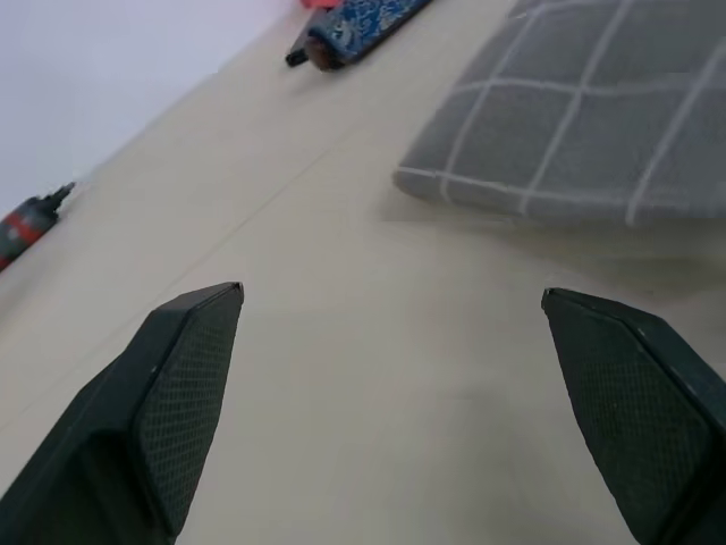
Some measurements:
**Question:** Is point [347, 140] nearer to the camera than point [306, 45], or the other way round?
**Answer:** point [347, 140]

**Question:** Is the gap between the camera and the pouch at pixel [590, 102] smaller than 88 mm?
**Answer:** nope

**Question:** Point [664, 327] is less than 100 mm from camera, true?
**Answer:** yep

